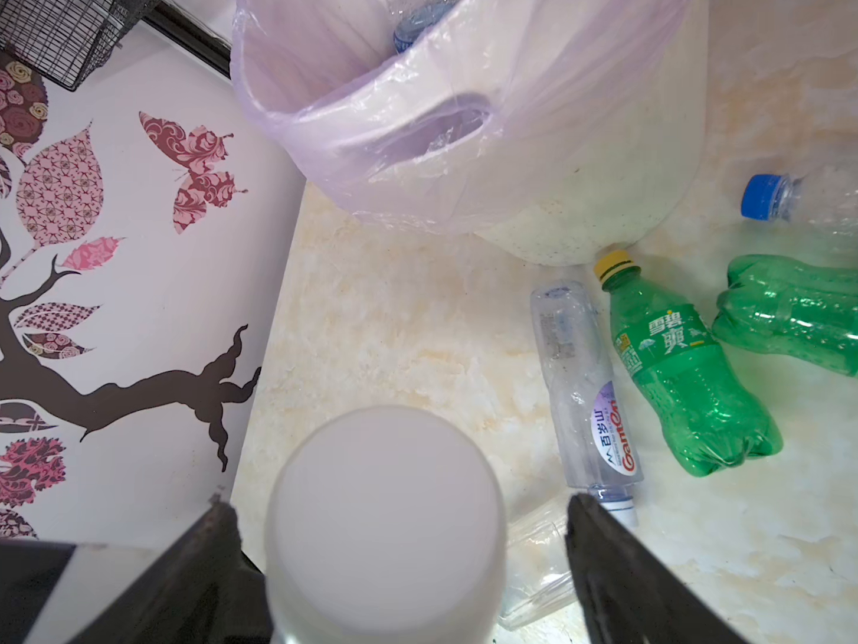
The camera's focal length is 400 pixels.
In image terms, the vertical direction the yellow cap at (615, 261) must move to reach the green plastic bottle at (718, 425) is down.
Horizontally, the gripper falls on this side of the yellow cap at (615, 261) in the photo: left
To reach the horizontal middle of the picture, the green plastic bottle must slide left.
